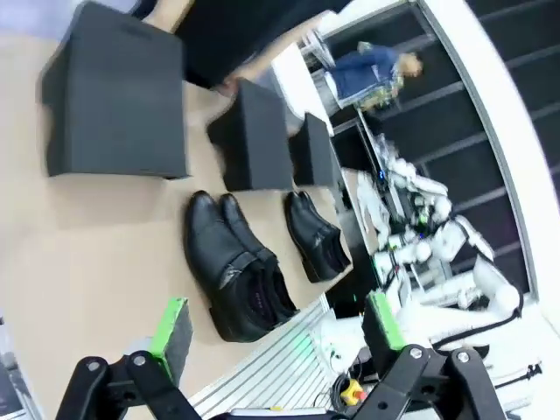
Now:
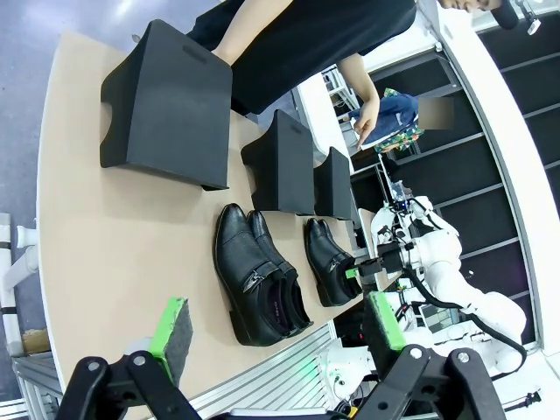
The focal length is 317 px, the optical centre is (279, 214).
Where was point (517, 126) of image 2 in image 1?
[499, 78]
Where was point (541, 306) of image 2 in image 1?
[533, 257]
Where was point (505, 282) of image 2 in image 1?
[495, 234]
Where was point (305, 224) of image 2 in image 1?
[285, 198]
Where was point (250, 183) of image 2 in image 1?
[219, 162]
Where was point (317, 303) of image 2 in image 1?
[304, 280]
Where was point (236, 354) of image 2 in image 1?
[223, 352]
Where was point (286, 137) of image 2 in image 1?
[253, 109]
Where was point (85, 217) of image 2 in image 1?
[36, 237]
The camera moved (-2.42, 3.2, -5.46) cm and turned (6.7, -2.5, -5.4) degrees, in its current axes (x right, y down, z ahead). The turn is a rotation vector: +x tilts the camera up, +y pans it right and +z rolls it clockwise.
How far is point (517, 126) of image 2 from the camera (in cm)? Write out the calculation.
Match in image 1: (499, 78)
Lens distortion: too large to triangulate
Depth by eye ≈ 366.4 cm
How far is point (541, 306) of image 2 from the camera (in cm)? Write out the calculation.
Match in image 1: (533, 257)
Lens distortion: too large to triangulate
Depth by eye ≈ 330.8 cm
